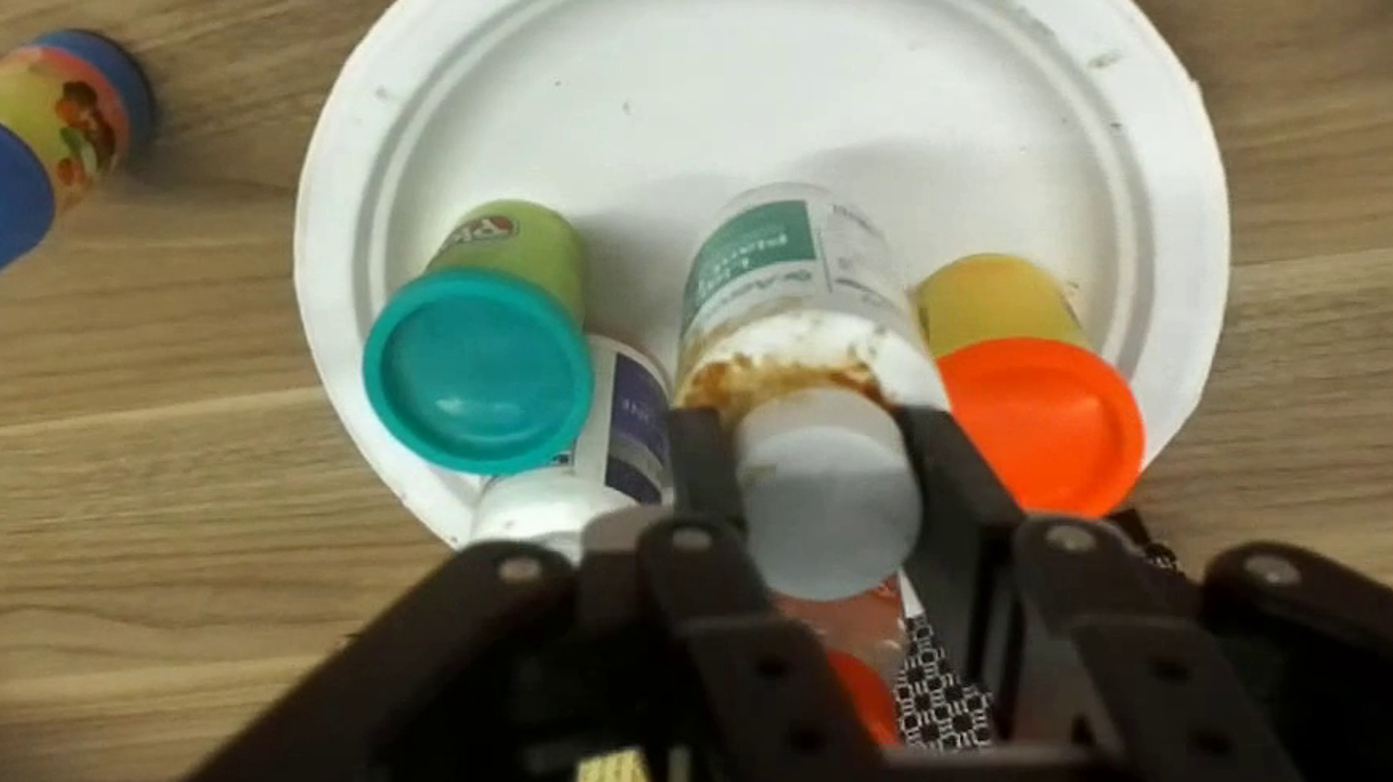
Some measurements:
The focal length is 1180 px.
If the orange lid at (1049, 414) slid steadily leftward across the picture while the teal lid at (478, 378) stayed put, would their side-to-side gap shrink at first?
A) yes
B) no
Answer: A) yes
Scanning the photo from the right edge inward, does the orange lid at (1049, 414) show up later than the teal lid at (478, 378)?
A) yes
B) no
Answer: B) no
